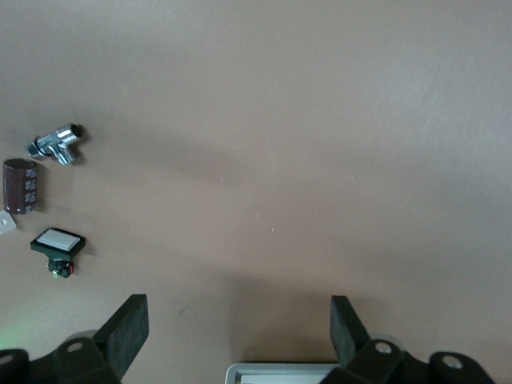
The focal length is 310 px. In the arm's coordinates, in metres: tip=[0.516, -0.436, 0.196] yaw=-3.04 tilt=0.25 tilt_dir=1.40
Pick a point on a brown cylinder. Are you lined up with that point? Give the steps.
Brown cylinder: pixel (20, 171)
Spot straight below the gripper: (261, 191)
Gap right in the image ≈ -0.270 m
Gap up in the image ≈ 0.030 m
Image right, in the arm's axes = (cos(yaw), sin(yaw)) = (cos(-3.04), sin(-3.04)) = (-0.995, -0.101)
Image up, in the arm's axes = (-sin(yaw), cos(yaw)) = (0.101, -0.995)
Move = gap right × image right + gap up × image up = -0.270 × (-0.995, -0.101) + 0.030 × (0.101, -0.995) = (0.272, -0.003) m
Goal = tip + move = (0.516, -0.436) + (0.272, -0.003) = (0.788, -0.439) m
Length of the move = √(0.272² + (-0.003)²) = 0.272 m
Lined up (within 0.02 m)? 0.272 ≥ 0.02, so no
